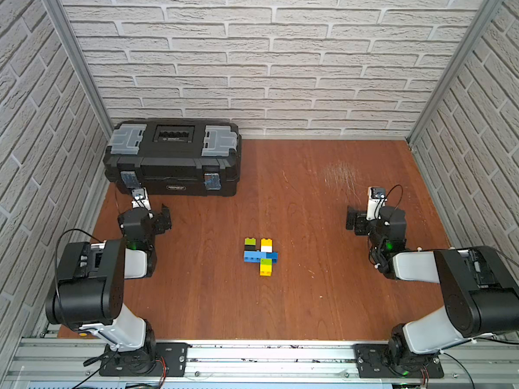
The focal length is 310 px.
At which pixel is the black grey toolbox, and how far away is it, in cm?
(143, 157), 92.1 cm
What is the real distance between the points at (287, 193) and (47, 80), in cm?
78.6
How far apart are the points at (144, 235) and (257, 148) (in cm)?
59.1
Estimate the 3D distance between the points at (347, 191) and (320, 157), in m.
0.169
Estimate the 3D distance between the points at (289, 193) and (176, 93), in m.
0.535
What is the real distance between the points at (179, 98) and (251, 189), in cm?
42.1
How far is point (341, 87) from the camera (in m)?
1.100
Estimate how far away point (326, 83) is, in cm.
109.0
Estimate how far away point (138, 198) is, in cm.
81.0
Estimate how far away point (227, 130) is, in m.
0.999
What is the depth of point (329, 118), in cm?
120.4
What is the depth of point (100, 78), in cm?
107.6
